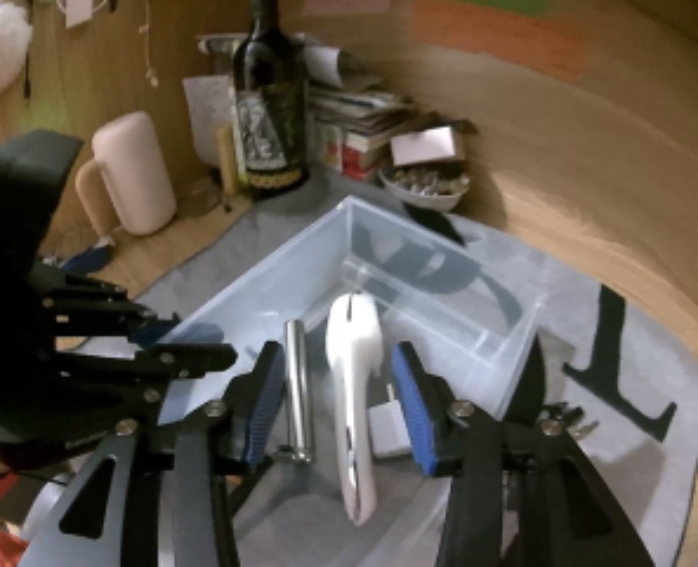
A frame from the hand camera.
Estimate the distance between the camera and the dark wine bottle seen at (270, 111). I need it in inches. 9.9 inches
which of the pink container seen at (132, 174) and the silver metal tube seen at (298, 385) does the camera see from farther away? the pink container
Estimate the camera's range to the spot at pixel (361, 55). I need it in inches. 13.2 inches
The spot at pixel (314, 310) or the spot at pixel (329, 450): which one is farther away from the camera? the spot at pixel (314, 310)
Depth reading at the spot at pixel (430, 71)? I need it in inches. 11.9 inches
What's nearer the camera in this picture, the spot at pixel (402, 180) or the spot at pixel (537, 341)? the spot at pixel (537, 341)
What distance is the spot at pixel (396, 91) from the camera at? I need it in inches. 13.6 inches
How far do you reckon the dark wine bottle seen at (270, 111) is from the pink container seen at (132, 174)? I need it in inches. 7.0 inches
